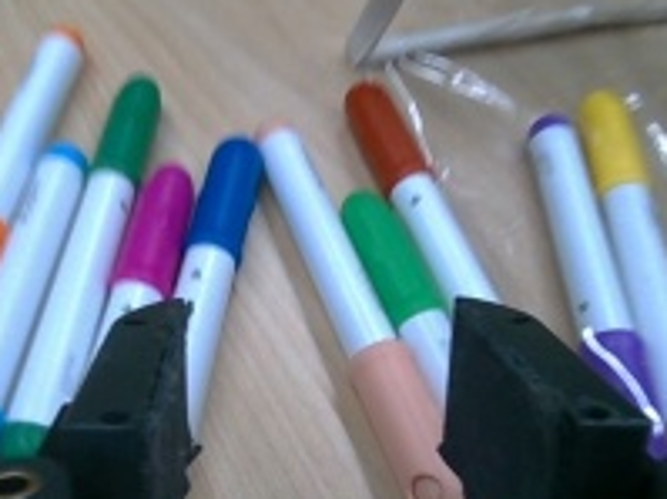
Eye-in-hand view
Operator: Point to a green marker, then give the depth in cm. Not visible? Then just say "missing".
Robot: column 397, row 262, 20.7 cm
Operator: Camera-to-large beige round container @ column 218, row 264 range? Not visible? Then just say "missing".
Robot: missing
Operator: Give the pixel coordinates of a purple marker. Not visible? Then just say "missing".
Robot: column 578, row 256
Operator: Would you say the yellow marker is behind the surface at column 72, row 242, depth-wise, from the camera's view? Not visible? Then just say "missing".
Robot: Yes
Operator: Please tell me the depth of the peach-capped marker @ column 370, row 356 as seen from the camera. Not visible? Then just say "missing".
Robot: 18.7 cm
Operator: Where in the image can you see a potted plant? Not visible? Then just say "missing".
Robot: missing
